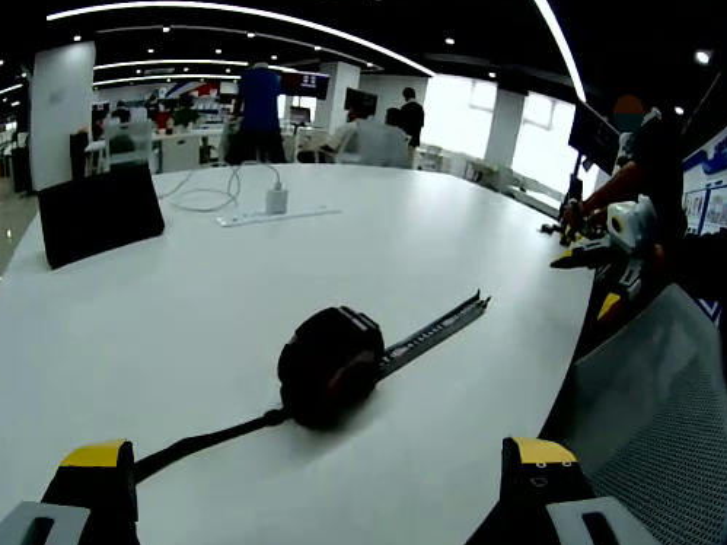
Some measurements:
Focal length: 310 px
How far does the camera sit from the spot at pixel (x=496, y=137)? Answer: around 195.2 inches
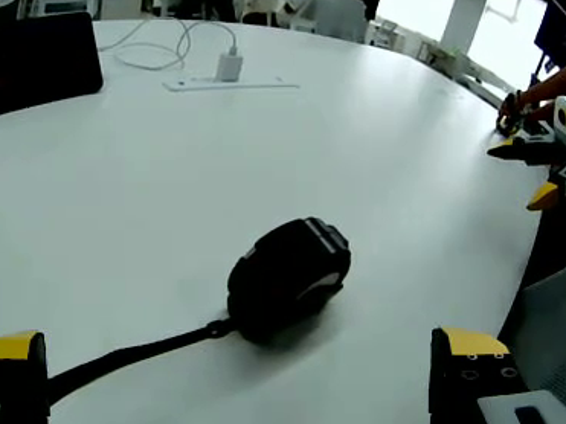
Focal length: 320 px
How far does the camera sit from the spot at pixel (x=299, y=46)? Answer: around 40.8 inches
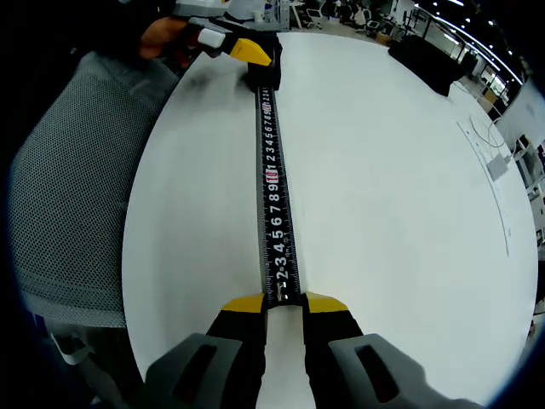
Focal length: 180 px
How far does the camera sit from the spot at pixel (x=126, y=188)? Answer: around 7.3 inches
